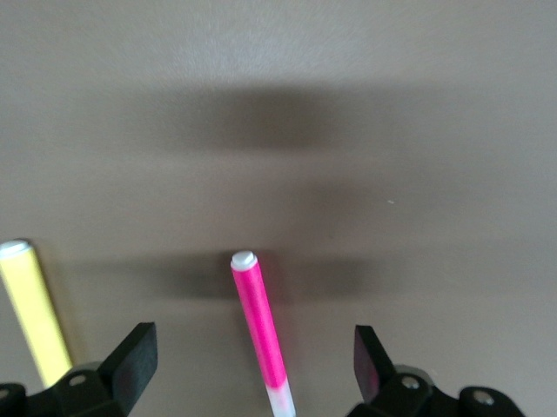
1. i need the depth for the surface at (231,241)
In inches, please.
7.6
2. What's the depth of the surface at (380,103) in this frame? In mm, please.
169
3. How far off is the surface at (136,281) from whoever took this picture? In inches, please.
8.0
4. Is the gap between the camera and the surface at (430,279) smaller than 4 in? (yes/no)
no
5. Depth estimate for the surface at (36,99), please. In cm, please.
16.6
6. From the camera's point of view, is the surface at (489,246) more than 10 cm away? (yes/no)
yes
